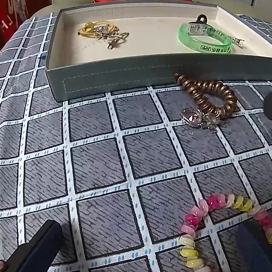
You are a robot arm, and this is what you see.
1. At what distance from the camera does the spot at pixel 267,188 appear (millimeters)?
127 millimeters
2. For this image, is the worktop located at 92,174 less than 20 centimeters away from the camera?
yes
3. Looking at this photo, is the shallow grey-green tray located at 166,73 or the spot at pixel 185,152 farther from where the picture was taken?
the shallow grey-green tray located at 166,73
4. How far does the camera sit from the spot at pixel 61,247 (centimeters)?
10.4 centimeters
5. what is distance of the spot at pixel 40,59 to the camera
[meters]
0.238 meters
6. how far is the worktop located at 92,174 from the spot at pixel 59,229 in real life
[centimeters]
4.3 centimeters
